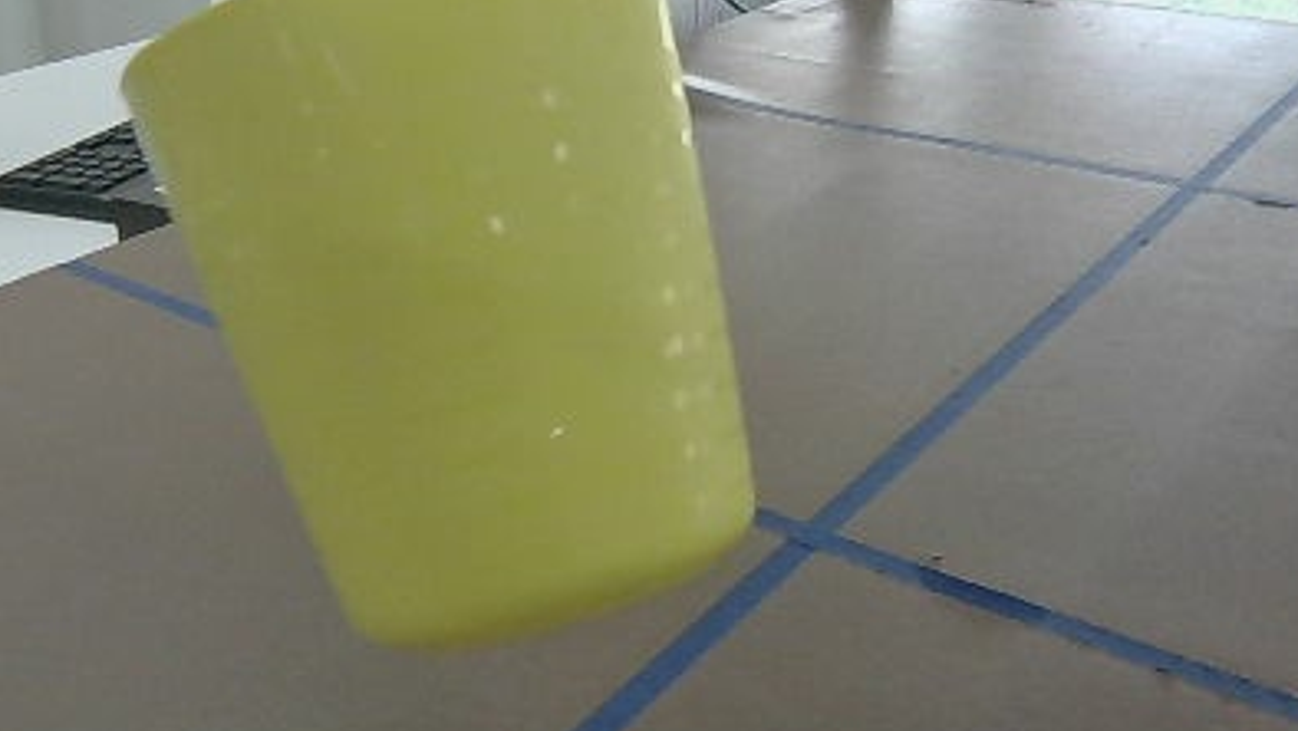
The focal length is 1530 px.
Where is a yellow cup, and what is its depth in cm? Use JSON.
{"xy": [423, 153], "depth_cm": 15.9}
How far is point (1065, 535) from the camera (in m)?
0.489
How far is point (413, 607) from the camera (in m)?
0.172
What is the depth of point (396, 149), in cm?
15.9
